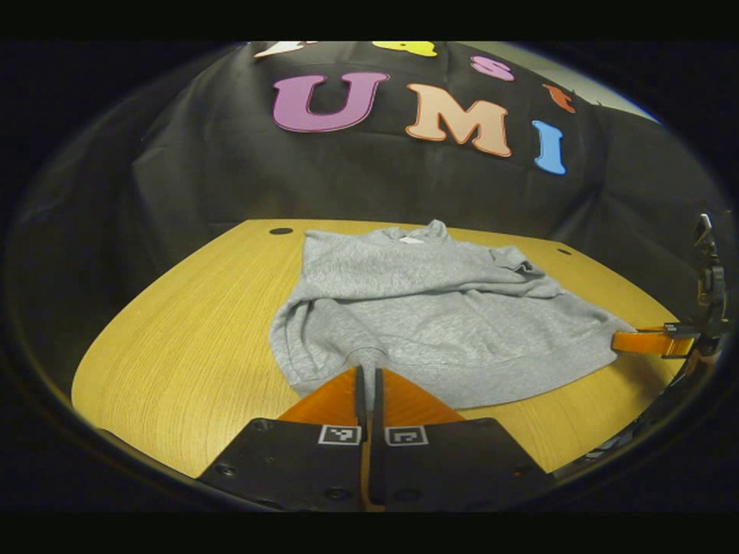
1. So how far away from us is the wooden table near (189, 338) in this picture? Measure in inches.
Roughly 7.8 inches.
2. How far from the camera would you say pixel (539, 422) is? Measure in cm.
About 12.9 centimetres from the camera.
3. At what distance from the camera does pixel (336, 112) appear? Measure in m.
The camera is 0.529 metres from pixel (336, 112).
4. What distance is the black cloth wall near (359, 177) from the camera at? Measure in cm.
Maybe 68.8 centimetres.
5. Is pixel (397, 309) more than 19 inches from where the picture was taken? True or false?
false
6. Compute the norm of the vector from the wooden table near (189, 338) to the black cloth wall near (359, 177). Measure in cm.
Around 65.9 centimetres, point to point.
